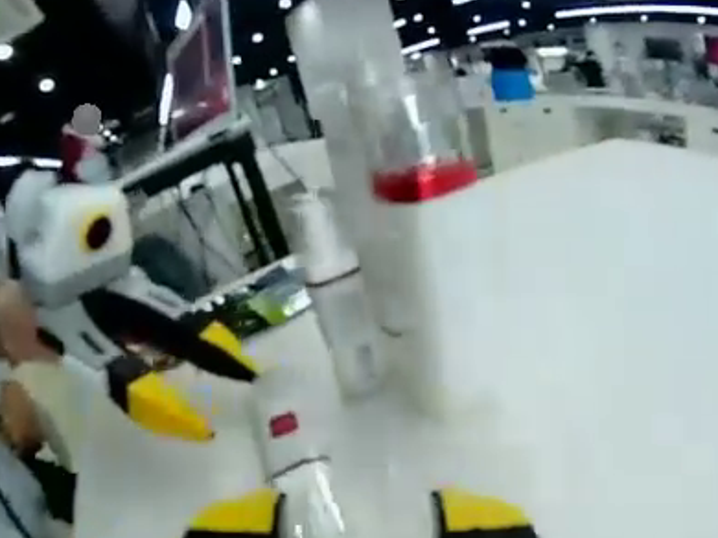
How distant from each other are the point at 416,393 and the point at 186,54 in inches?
28.22

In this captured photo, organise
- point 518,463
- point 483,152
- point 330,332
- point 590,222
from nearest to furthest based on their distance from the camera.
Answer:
point 518,463, point 330,332, point 590,222, point 483,152

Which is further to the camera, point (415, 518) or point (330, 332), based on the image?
point (330, 332)

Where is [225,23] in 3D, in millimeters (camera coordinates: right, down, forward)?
(-192, -371, 462)

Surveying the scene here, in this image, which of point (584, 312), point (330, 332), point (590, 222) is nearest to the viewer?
point (330, 332)

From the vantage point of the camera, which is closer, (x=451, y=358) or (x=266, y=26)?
(x=451, y=358)

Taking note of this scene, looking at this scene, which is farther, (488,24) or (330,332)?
(488,24)

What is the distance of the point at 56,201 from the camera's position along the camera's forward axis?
7.17 inches

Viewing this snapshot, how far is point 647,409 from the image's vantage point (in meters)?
0.156

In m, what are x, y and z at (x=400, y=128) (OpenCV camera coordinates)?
(0.016, -0.056, 0.146)

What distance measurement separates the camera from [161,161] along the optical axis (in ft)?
1.512

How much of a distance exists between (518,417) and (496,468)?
1.41 inches

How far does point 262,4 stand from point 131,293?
5018 millimetres

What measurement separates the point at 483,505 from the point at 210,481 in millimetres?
174

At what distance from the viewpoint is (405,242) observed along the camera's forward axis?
6.08 inches

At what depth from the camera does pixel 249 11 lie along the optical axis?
12.932 feet

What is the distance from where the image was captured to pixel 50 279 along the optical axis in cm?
17.6

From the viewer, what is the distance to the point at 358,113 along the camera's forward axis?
0.168 meters

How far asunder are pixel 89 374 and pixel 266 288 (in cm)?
25.6

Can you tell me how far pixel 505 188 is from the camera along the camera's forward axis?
1.812 feet

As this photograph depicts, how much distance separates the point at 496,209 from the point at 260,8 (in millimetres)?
4917

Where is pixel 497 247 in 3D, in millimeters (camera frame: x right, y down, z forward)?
(141, -24, 375)

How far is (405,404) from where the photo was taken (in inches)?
8.50
